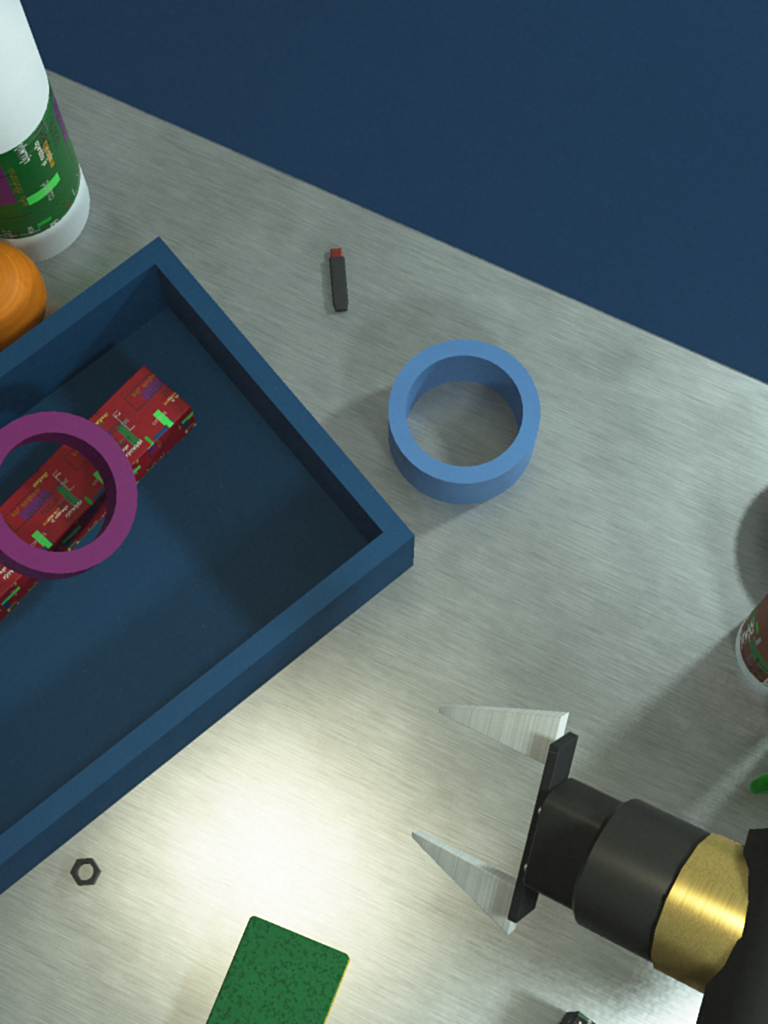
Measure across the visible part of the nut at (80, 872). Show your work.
Physical size ~ 1.9 cm
Endpoints: (70, 872), (100, 872)
Size in the image = 100 - 70 = 30 px
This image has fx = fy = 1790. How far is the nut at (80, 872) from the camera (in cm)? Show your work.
Depth = focal length * physical size / size in the image = 1790 * 1.9 / 30 = 113.4 cm
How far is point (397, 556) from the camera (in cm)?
112.0
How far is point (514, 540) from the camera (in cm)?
118.1
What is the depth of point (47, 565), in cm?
109.6
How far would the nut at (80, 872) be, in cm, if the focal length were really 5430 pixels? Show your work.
Depth = focal length * physical size / size in the image = 5430 * 1.9 / 30 = 343.9 cm
